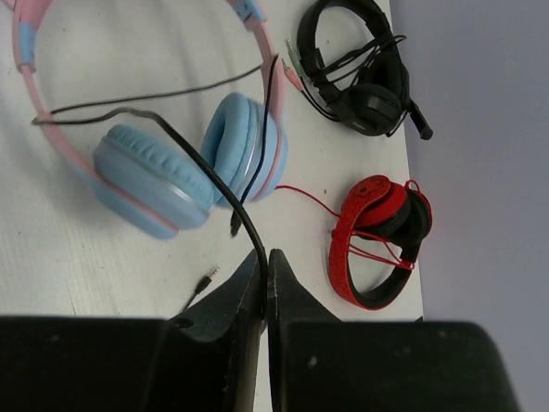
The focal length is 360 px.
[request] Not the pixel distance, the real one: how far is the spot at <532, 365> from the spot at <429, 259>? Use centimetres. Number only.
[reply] 21.6
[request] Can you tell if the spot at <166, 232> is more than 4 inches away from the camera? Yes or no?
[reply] Yes.
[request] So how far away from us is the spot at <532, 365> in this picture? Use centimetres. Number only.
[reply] 53.5
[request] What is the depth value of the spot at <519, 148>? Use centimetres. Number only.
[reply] 49.5
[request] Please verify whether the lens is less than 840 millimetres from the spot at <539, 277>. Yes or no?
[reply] Yes.
